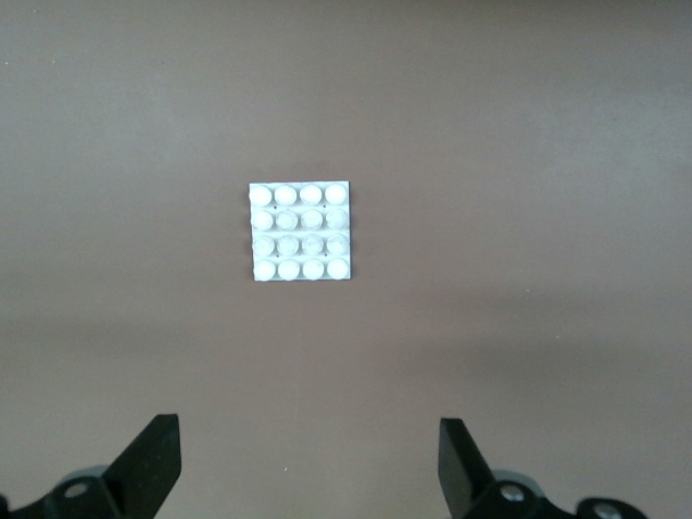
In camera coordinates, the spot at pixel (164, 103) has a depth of 55.5 cm.
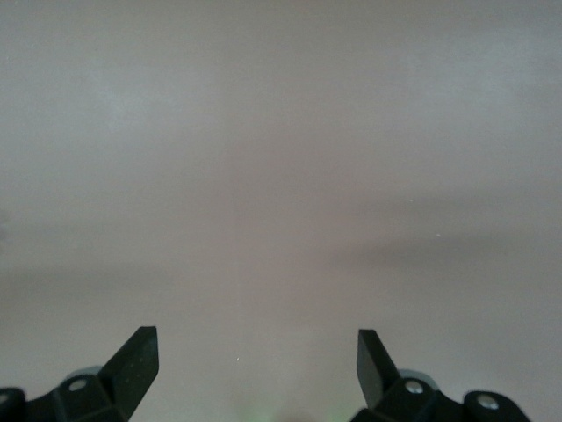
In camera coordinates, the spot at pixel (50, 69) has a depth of 52.0 cm.
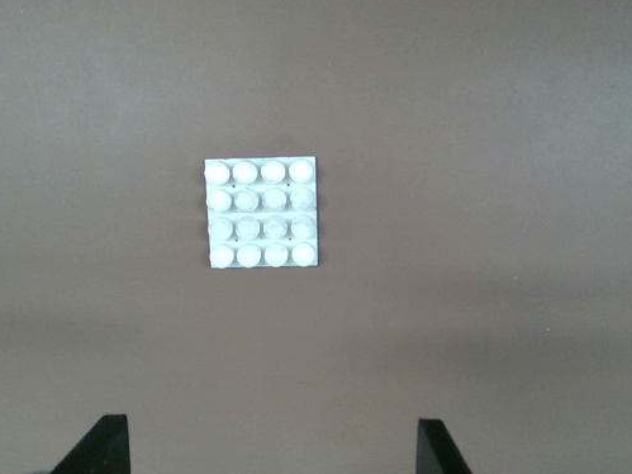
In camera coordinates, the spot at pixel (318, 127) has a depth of 56.4 cm.
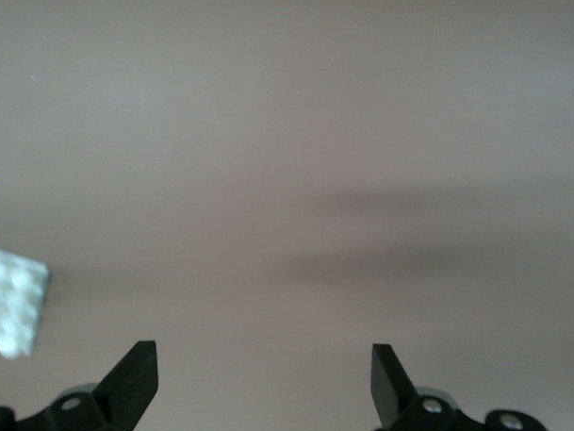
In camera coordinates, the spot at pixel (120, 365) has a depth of 12.7 cm.
